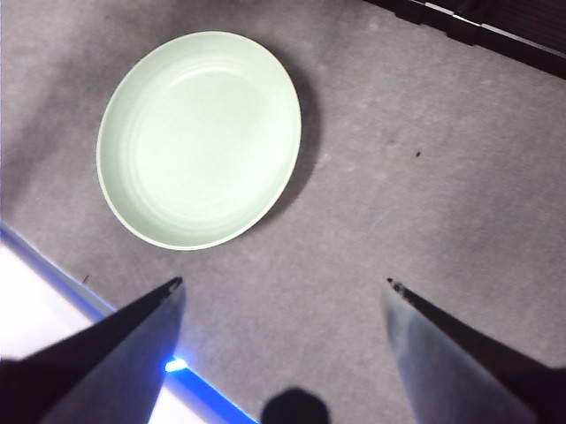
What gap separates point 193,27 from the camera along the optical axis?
404 millimetres

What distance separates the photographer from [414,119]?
0.33 metres

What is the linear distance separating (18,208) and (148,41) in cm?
22.5

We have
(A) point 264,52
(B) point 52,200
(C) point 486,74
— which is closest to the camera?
(C) point 486,74

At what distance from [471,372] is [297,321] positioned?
257mm

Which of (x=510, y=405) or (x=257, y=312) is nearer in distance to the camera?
(x=510, y=405)

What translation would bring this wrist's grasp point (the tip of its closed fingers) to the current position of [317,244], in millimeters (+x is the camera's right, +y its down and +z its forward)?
(23, 3, 203)

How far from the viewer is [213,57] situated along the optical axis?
14.78 inches

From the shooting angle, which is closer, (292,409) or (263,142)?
(292,409)

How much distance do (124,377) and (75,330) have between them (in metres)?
0.35

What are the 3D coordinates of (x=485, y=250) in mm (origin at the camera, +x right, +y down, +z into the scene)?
(147, 30, 302)

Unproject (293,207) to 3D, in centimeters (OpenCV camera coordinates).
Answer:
(0.3, -0.3, 34.8)

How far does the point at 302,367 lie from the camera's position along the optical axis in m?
0.33

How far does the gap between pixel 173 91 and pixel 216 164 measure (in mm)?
89

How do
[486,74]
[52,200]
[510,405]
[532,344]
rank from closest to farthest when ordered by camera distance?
1. [510,405]
2. [532,344]
3. [486,74]
4. [52,200]

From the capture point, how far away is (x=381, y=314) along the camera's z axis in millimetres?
315

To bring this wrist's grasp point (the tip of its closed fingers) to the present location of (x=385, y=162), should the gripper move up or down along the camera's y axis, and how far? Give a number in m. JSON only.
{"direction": "up", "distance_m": 0.066}

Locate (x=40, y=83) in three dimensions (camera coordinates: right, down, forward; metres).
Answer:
(-0.277, -0.142, 0.444)

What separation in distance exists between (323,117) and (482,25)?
0.14 m

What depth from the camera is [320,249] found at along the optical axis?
1.102 ft

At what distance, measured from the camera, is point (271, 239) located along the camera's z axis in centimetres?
34.9

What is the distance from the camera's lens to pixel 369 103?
0.34m

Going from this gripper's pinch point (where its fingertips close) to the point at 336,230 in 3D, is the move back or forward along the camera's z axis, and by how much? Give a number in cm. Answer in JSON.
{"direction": "forward", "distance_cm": 20.1}

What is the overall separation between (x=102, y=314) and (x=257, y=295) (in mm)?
158

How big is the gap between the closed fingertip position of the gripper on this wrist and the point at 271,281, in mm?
213

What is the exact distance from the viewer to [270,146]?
357 millimetres
